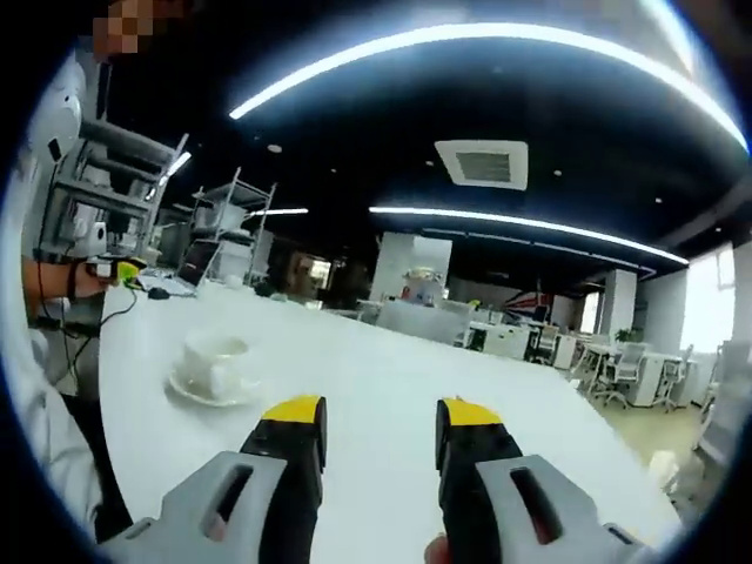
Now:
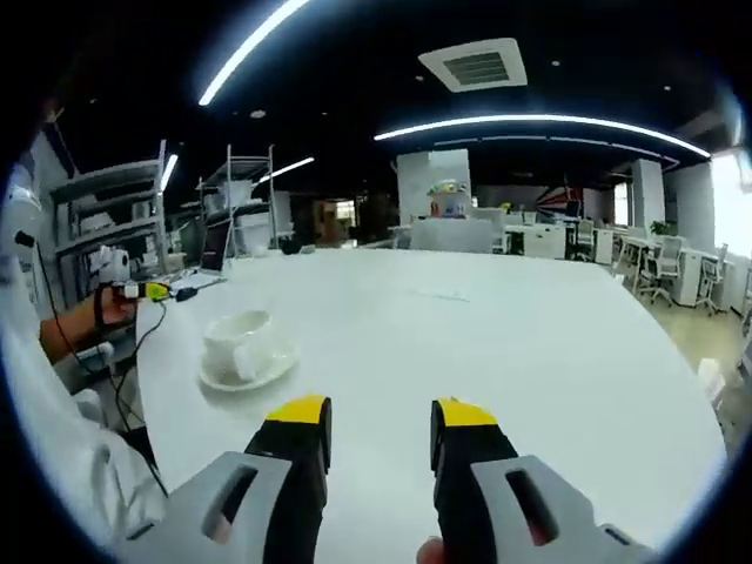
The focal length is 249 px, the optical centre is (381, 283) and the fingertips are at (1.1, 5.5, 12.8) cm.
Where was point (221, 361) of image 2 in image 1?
[192, 372]
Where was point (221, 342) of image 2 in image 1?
[201, 356]
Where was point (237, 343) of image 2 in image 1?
[214, 362]
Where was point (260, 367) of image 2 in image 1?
[228, 388]
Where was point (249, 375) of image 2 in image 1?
[219, 393]
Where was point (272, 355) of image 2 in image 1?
[240, 381]
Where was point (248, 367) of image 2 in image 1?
[220, 385]
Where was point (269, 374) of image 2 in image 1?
[235, 397]
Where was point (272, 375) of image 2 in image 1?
[237, 400]
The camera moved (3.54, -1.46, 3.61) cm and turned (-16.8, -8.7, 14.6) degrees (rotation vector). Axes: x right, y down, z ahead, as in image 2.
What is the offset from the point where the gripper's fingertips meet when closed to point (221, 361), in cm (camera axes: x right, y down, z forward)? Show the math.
Same point in image 1: (192, 372)
Lens distortion: large, but it mostly cancels out here
Corrected for the turn = (192, 372) rotated by (16.8, 8.7, -14.6) degrees = (272, 325)
Shift in x = 272 - 221 = 51 px
Pixels from centre = 272 - 381 = -109 px
Depth = (focal length * move right - pixels from centre * move ahead) / shift = (249 * 3.54 - (-109) * 3.61) / 51 = (881.46 - (-393.49)) / 51 = 1274.95 / 51 = 25.0 cm
Right of the camera ~ -19.7 cm
Down from the camera ~ 9.5 cm
From the fingertips = (right, down, depth) - fingertips = (-19.7, 9.5, 25.0) - (1.1, 5.5, 12.8) = (-20.8, 4.0, 12.2) cm
If I closed now, would that point be between the fingertips? no
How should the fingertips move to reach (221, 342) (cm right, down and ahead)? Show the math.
Same point in image 1: (201, 356)
Lens distortion: large, but it mostly cancels out here
Corrected for the turn = (201, 356) rotated by (16.8, 8.7, -14.6) degrees = (273, 311)
Shift in x = 273 - 221 = 52 px
Pixels from centre = 273 - 381 = -108 px
Depth = (focal length * move right - pixels from centre * move ahead) / shift = (249 * 3.54 - (-108) * 3.61) / 52 = (881.46 - (-389.88)) / 52 = 1271.34 / 52 = 24.4 cm
Right of the camera ~ -18.8 cm
Down from the camera ~ 6.9 cm
From the fingertips = (right, down, depth) - fingertips = (-18.8, 6.9, 24.4) - (1.1, 5.5, 12.8) = (-19.9, 1.4, 11.6) cm
If I closed now, would that point be between the fingertips? no
